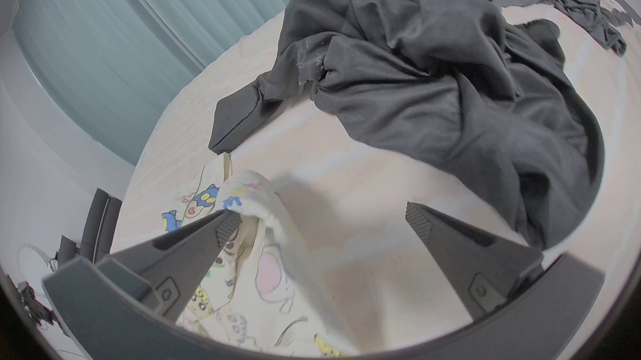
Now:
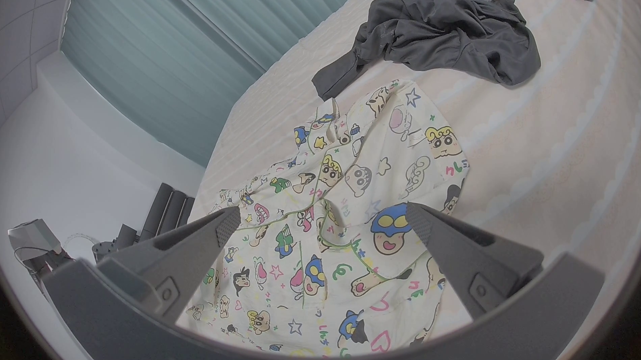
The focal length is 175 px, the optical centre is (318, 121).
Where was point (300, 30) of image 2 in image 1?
[248, 25]
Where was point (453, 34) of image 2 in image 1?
[447, 85]
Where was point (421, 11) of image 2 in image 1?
[386, 23]
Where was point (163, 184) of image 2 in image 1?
[98, 190]
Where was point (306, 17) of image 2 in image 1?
[256, 11]
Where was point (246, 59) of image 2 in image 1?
[185, 54]
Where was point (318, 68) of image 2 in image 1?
[237, 85]
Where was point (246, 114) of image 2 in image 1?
[167, 128]
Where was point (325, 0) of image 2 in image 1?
out of view
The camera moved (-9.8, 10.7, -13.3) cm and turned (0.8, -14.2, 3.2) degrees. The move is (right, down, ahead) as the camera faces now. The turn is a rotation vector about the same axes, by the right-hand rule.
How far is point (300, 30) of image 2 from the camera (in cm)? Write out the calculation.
Match in image 1: (248, 25)
Lens distortion: too large to triangulate
Depth ≈ 133.5 cm
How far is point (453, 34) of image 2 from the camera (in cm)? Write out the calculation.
Match in image 1: (447, 85)
Lens distortion: too large to triangulate
Depth ≈ 21.2 cm
